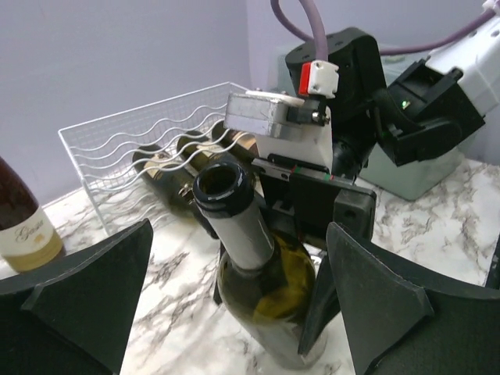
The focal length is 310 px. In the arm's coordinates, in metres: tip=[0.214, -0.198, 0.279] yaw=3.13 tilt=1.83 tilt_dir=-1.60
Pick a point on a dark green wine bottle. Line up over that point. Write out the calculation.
Dark green wine bottle: pixel (173, 185)
Spot straight below the gripper: (238, 230)
Gap right in the picture ~ -0.144 m
Gap up in the picture ~ 0.324 m
Picture right, in the arm's axes = (cos(yaw), sin(yaw)) = (cos(3.13), sin(3.13)) = (-1.000, 0.012)
Picture up, in the arm's axes = (-sin(yaw), cos(yaw)) = (-0.012, -1.000)
Move = gap right * picture right + gap up * picture up = -0.144 * (-1.000, 0.012) + 0.324 * (-0.012, -1.000) = (0.140, -0.326) m
New position = tip + move = (0.214, -0.198) + (0.140, -0.326) = (0.354, -0.524) m
Length of the move = sqrt(0.140**2 + (-0.326)**2) = 0.355 m
Lined up already (within 0.02 m)? 0.355 >= 0.02, so no
